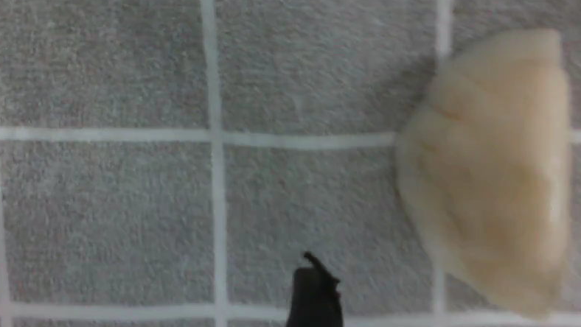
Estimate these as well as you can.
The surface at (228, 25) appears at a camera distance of 136 mm.
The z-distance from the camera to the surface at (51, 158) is 139 mm.
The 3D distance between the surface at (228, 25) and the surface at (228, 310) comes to 62 mm.
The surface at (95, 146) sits 139 mm from the camera.
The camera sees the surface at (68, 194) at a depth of 141 mm.
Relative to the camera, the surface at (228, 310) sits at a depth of 148 mm.
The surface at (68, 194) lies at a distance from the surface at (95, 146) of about 12 mm.
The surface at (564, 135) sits 140 mm from the camera.
